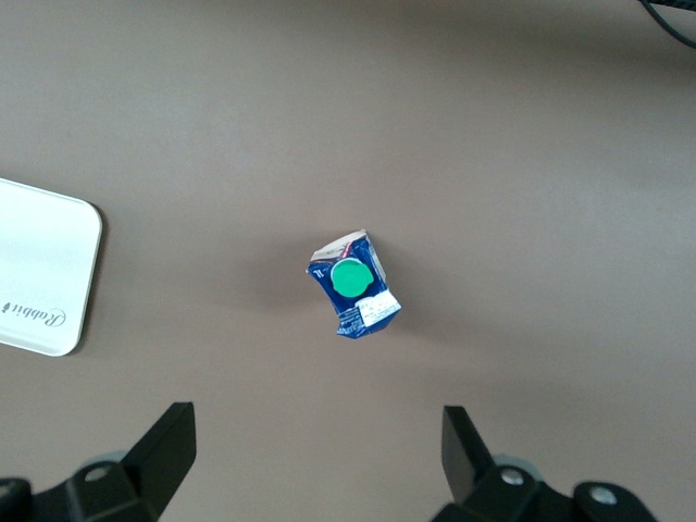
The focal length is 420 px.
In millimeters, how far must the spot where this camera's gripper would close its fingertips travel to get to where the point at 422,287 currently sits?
417

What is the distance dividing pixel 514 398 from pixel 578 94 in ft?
1.351

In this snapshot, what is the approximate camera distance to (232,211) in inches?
22.07

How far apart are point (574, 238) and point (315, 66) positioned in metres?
0.405

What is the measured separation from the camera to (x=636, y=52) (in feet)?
1.722

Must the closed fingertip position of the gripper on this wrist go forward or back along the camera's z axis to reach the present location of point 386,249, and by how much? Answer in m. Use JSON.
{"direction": "forward", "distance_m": 0.398}

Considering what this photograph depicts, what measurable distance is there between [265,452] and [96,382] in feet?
0.858

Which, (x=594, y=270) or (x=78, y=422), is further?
(x=78, y=422)

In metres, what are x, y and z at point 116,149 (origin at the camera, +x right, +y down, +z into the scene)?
(-0.310, -0.150, 0.554)

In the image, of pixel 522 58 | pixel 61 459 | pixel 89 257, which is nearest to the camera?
pixel 522 58

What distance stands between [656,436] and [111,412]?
2.531 ft

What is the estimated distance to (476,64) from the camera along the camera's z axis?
531mm

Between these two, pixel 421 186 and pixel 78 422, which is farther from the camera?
pixel 78 422

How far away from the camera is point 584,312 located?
1.853ft

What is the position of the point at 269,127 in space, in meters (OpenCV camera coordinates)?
(-0.106, -0.175, 0.546)

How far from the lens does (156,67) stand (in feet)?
1.775

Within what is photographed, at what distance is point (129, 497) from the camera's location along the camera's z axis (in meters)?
0.100

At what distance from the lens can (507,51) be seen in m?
0.528

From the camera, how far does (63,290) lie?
0.575 meters

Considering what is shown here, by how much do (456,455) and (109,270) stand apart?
0.577 metres

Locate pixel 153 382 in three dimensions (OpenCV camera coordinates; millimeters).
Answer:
(-279, 169, 592)

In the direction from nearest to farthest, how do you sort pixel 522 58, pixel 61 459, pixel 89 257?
pixel 522 58 → pixel 89 257 → pixel 61 459

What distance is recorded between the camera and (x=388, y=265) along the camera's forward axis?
56.4 cm

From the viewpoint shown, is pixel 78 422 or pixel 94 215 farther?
pixel 78 422

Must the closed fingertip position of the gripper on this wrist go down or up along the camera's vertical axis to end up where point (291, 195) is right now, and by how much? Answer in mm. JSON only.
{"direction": "up", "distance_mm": 149}

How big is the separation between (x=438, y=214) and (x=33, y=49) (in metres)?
0.570

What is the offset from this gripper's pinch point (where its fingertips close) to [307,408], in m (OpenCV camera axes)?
(-0.050, 0.145, 0.427)
